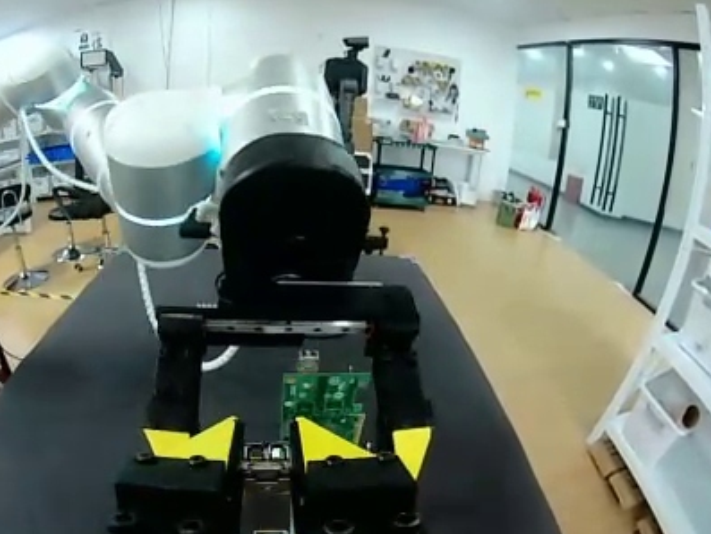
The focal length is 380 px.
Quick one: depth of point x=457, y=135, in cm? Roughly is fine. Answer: about 428 centimeters
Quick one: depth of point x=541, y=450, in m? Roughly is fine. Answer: about 1.27 meters
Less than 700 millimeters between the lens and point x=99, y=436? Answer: yes
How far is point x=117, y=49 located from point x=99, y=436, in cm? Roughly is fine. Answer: about 458 centimeters
